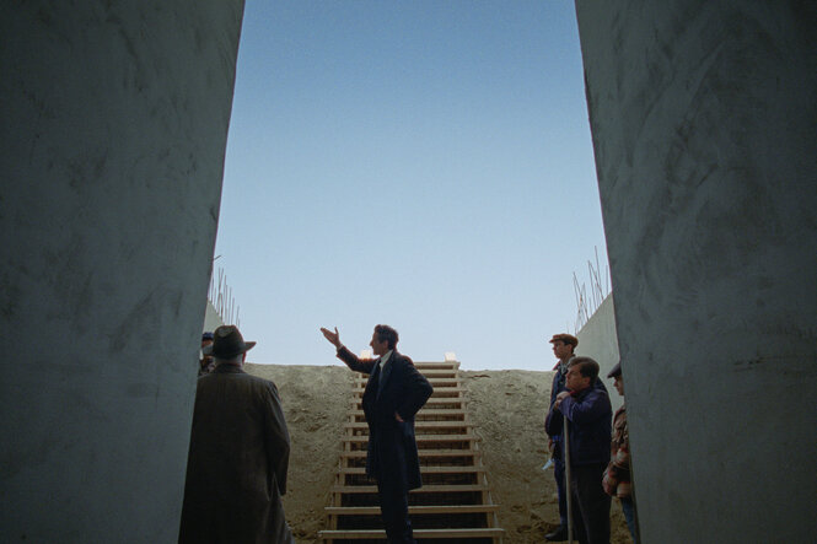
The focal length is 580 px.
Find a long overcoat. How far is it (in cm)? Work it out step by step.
Pixel: (383, 421)
Endpoints: (392, 351), (399, 488)
Size in the image = sqrt((399 - 392)^2 + (488 - 351)^2) = 137 px
Physical size: about 108.9 cm
Distance = focal length * physical size / size in the image = 580 * 108.9 / 137 = 461.0 cm
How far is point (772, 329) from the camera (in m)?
1.740
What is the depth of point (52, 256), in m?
1.736
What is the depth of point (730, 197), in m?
1.866
